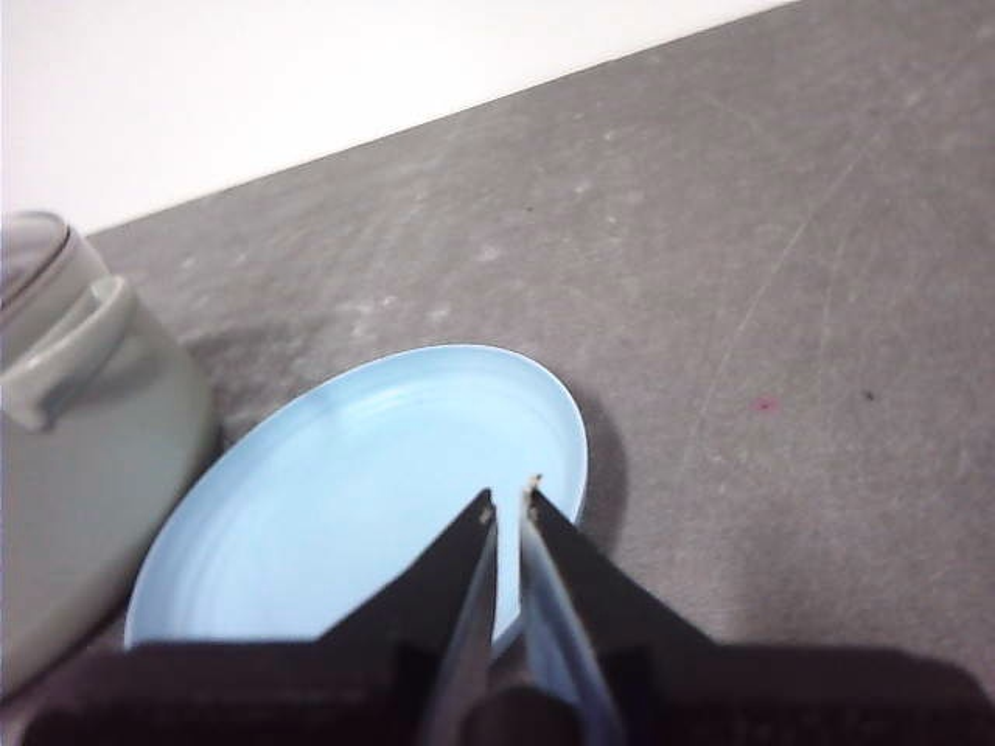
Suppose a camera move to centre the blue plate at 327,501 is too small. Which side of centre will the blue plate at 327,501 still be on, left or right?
Left.
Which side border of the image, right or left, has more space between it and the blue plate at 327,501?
Right.
